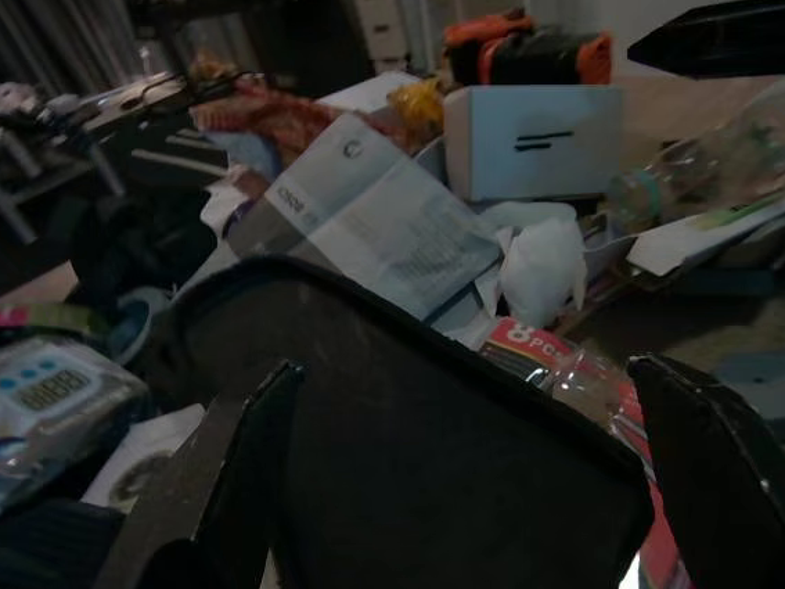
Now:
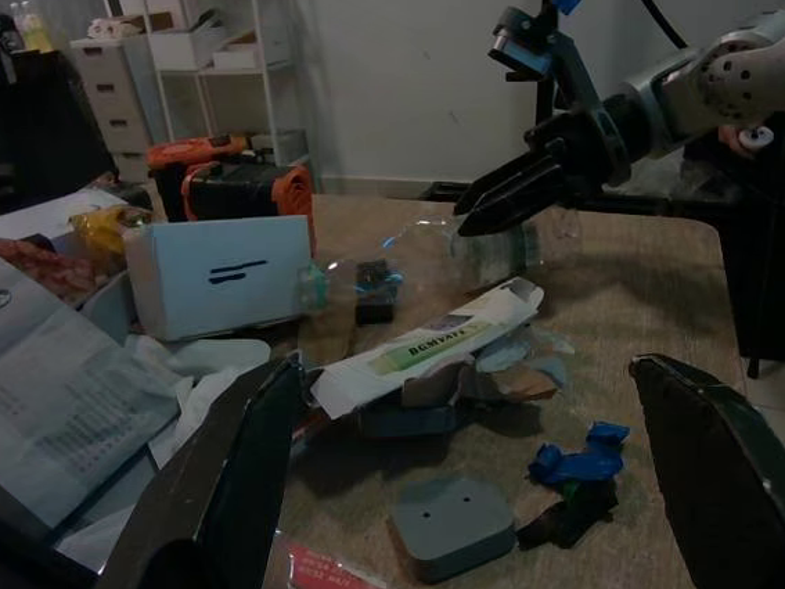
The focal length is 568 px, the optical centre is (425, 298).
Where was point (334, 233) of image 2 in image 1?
[628, 114]
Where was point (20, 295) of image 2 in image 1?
[369, 146]
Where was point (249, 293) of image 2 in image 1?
[553, 163]
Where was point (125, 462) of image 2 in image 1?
[456, 293]
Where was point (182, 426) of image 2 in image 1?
[508, 266]
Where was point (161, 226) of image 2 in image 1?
[479, 89]
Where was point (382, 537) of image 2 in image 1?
hidden
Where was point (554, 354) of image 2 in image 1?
out of view
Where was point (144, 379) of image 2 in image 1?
[471, 224]
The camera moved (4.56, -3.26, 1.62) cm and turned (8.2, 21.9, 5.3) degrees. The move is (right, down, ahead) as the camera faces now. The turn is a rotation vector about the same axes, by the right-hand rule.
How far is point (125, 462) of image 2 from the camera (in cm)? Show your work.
Same point in image 1: (456, 293)
Lens distortion: small
With the camera's turn undone = (456, 293) rotated by (-8.2, -21.9, -5.3) degrees = (234, 385)
Disparity in x = 234 - 125 = 109 px
Pixels from centre = 234 - 425 = -191 px
Depth = (focal length * move right - pixels from centre * move ahead) / disparity = (568 * 4.56 - (-191) * 1.62) / 109 = (2590.08 - (-309.42)) / 109 = 2899.5 / 109 = 26.6 cm
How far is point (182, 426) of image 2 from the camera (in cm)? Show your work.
Same point in image 1: (508, 266)
Lens distortion: small
With the camera's turn undone = (508, 266) rotated by (-8.2, -21.9, -5.3) degrees = (288, 351)
Disparity in x = 288 - 182 = 106 px
Pixels from centre = 288 - 425 = -137 px
Depth = (focal length * move right - pixels from centre * move ahead) / disparity = (568 * 4.56 - (-137) * 1.62) / 106 = (2590.08 - (-221.94)) / 106 = 2812.02 / 106 = 26.5 cm
